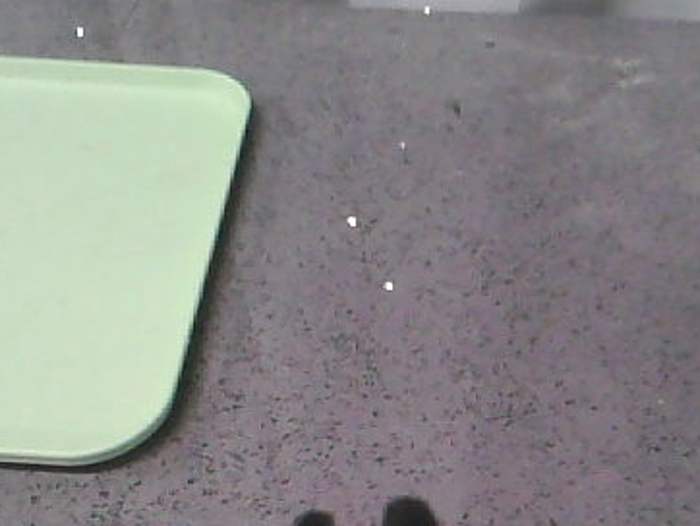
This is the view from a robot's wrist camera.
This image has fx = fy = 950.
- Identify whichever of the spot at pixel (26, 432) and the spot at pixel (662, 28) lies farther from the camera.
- The spot at pixel (662, 28)
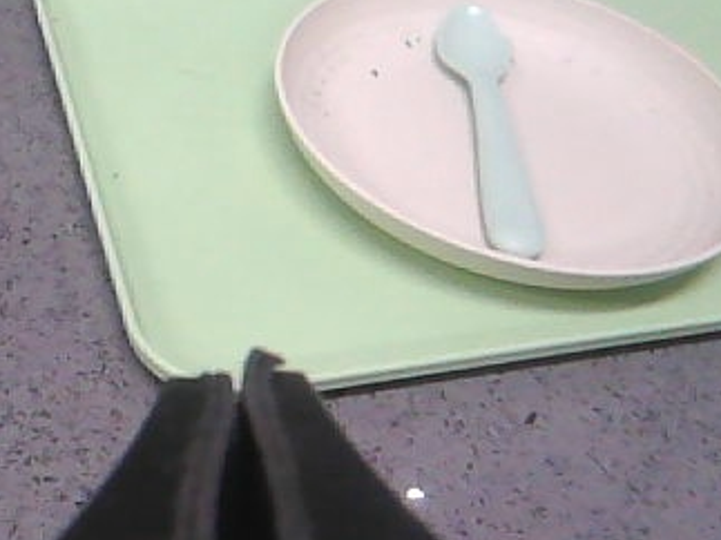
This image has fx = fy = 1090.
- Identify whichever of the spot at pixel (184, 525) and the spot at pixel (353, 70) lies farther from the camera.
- The spot at pixel (353, 70)
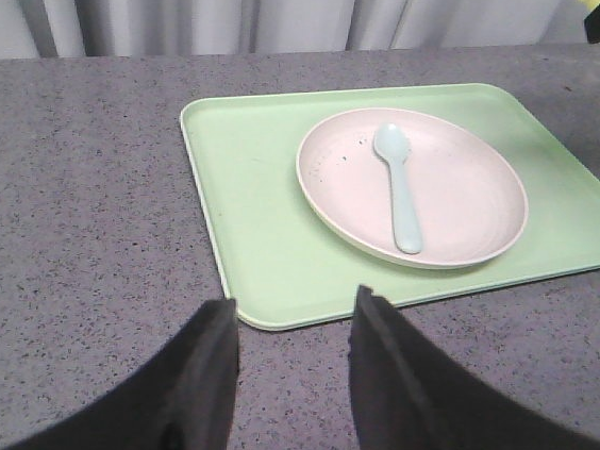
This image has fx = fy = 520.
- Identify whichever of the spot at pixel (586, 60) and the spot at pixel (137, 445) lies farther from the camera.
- The spot at pixel (586, 60)
